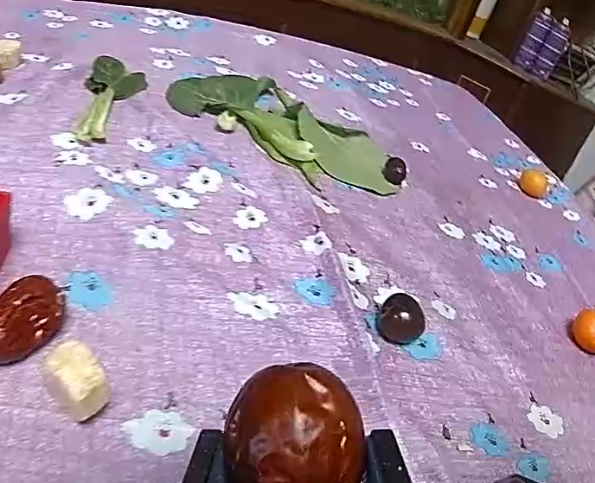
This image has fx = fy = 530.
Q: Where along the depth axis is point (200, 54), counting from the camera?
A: About 0.576 m.
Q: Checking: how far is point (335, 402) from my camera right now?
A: About 0.108 m.
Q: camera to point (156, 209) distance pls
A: About 0.310 m.
